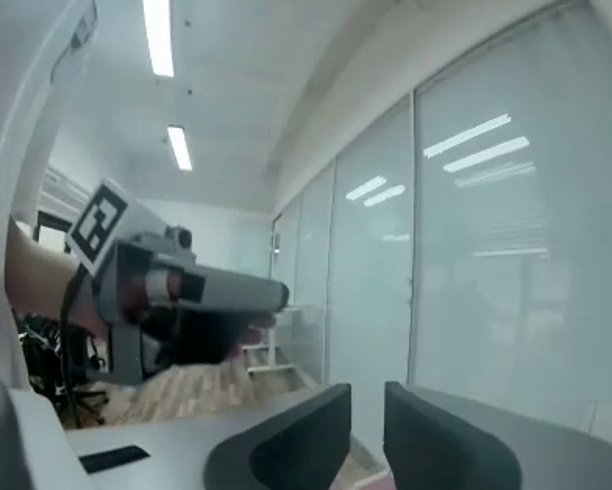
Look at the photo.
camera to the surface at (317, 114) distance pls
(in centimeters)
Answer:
Around 270.1 cm
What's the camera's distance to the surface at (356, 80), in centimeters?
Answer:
Around 186.9 cm
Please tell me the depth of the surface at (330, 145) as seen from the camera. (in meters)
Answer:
Around 2.220 m
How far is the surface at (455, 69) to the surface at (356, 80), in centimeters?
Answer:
Around 113.8 cm
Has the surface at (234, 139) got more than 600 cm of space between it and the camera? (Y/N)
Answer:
N
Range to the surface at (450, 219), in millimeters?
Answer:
Around 921 mm
